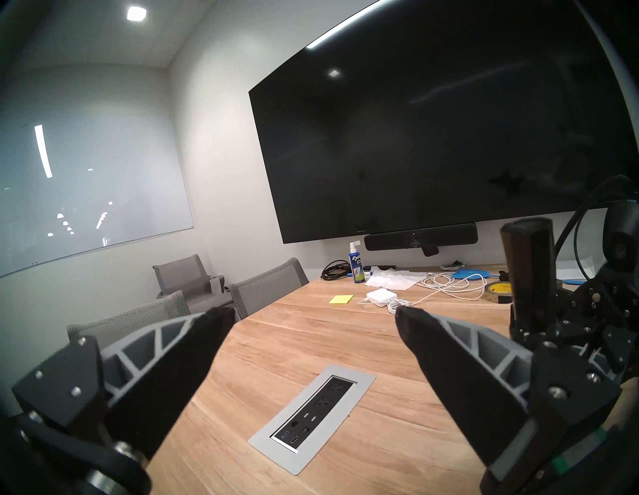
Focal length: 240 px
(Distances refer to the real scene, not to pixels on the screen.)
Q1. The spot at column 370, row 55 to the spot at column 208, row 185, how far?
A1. Around 5.7 ft

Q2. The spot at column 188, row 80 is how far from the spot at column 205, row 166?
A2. Around 2.8 ft

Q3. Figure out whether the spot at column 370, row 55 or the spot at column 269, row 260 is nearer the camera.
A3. The spot at column 370, row 55

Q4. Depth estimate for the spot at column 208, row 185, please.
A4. Around 6.9 ft

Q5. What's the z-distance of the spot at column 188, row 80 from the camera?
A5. Around 6.5 ft

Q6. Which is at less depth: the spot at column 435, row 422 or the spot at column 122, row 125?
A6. The spot at column 435, row 422

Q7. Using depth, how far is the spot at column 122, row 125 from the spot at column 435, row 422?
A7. Around 9.7 ft

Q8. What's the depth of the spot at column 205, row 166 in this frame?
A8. Around 6.8 ft

